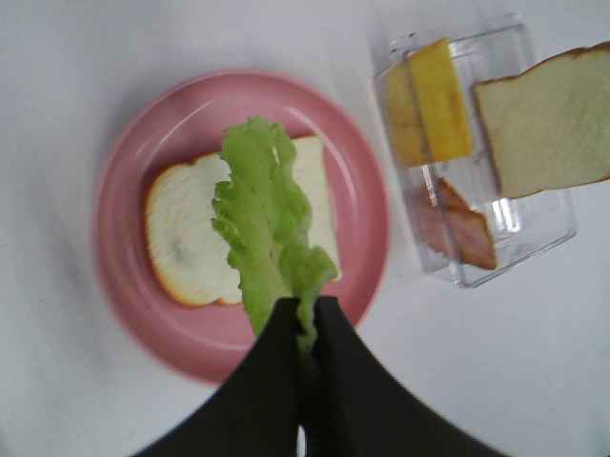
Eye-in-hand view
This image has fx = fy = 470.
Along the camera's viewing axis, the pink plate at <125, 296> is 29 cm out.
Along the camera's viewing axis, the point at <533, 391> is 45 cm out.
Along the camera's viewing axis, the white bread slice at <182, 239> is 30 cm out.
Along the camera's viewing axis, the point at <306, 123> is 36 cm out.
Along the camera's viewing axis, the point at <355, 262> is 37 cm out.
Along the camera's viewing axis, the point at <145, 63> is 32 cm out.
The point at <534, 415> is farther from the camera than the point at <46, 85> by 16 cm.
